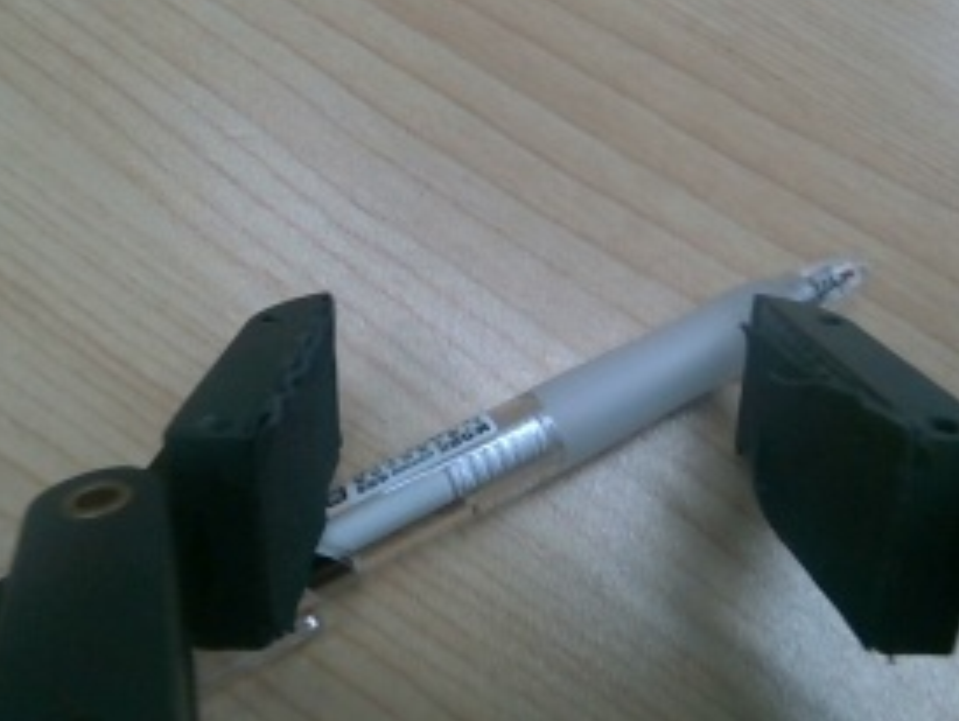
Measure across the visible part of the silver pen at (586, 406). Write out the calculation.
Real size ≈ 1.2 cm
Opposite edges: (568, 369), (609, 450)
Apparent size = √((609 − 568)² + (450 − 369)²) = 91 px
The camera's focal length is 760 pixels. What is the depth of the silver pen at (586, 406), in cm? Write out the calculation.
Depth = focal length × real size ÷ apparent size = 760 × 1.2 ÷ 91 = 10.0 cm
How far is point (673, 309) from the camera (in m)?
0.116
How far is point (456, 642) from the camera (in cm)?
9.7
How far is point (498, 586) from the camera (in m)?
0.100
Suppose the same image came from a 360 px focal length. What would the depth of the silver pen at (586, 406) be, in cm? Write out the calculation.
Depth = focal length × real size ÷ apparent size = 360 × 1.2 ÷ 91 = 4.7 cm
